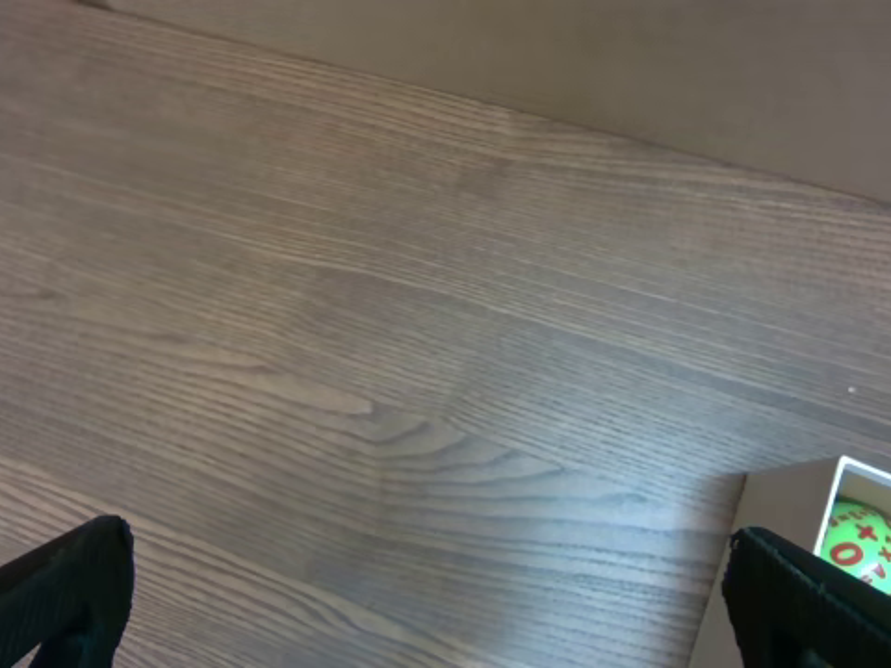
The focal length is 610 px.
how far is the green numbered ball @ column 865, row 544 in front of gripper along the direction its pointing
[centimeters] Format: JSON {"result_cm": 16.0}
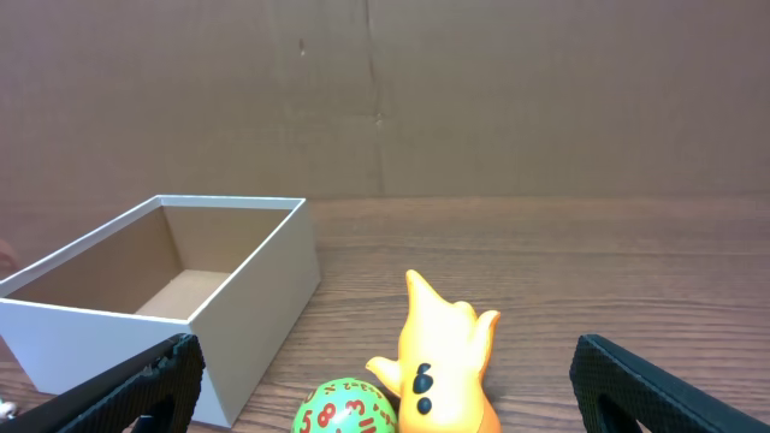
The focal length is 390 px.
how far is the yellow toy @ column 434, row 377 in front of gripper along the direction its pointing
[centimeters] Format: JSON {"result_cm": 10.3}
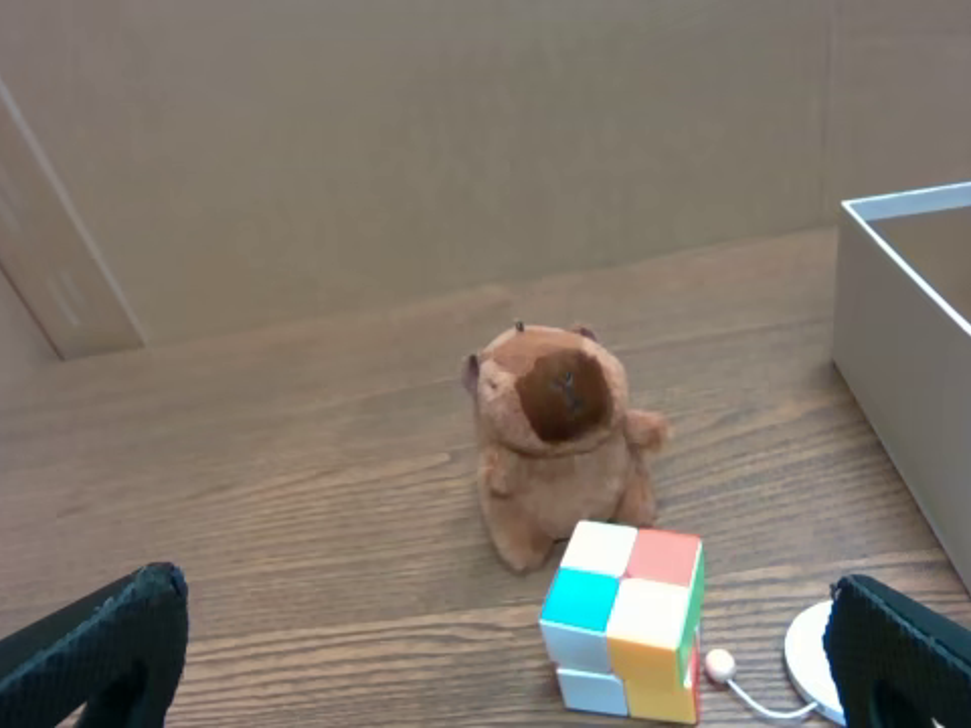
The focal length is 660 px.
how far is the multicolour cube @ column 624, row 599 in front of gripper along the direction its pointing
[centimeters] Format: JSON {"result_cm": 10.0}
